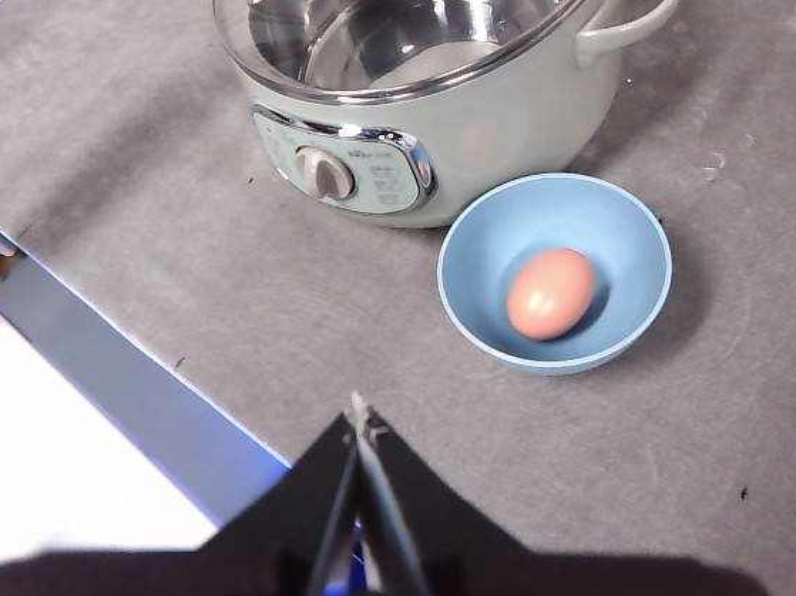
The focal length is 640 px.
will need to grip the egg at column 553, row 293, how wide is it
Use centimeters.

roughly 5.7 centimeters

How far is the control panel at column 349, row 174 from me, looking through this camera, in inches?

roughly 14.9 inches

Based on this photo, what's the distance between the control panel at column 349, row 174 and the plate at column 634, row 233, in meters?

roughly 0.164 meters

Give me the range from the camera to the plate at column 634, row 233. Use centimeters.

roughly 35.7 centimeters

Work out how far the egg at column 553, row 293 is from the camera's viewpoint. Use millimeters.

roughly 356 millimeters

